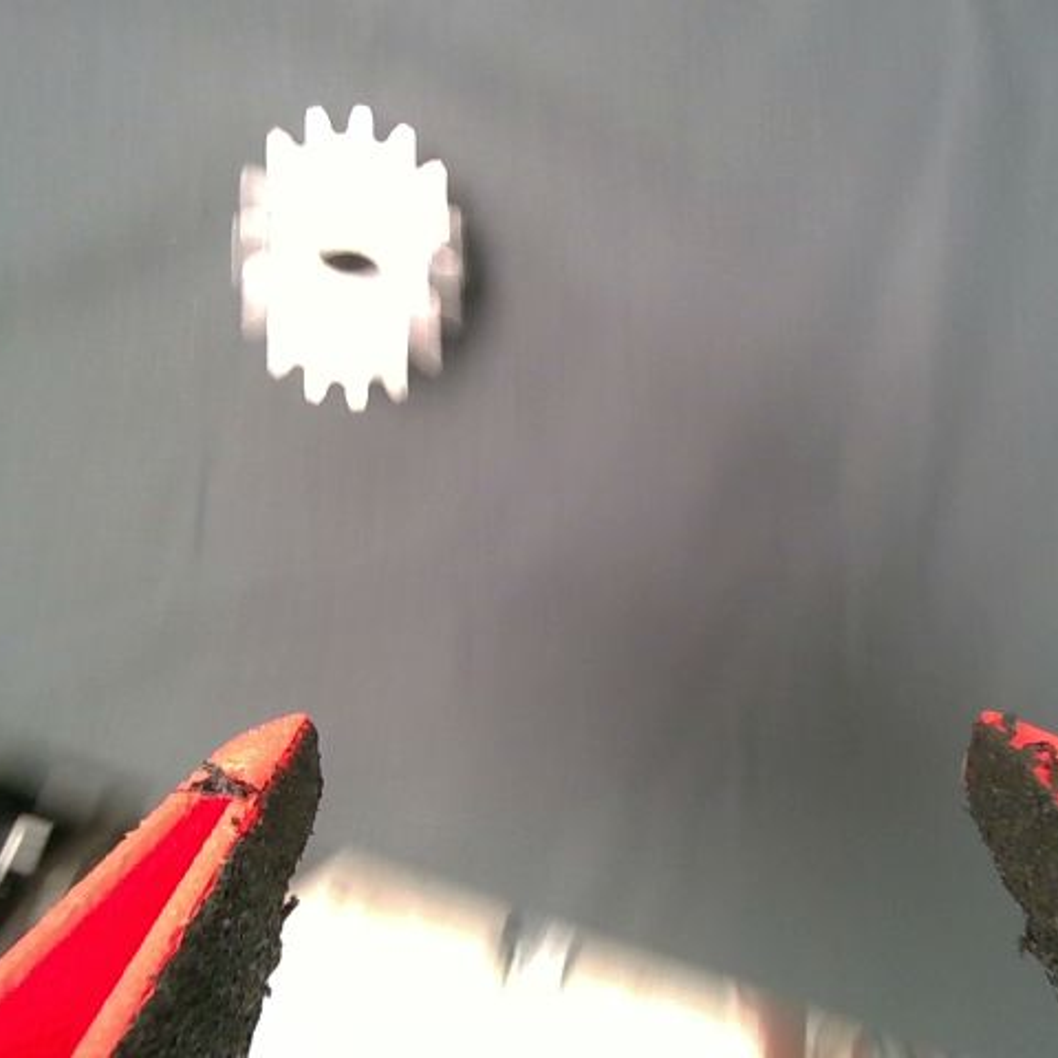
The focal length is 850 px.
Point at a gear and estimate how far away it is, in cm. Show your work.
Location: (347, 225)
Edges: (349, 115), (349, 406)
Span in pixels = 406 - 115 = 291 px
Actual span ≈ 7.1 cm
Depth = focal length × actual span / span in pixels = 850 × 7.1 / 291 = 20.7 cm
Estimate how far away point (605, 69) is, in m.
0.208
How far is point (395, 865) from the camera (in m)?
0.258
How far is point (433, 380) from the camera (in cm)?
22.6
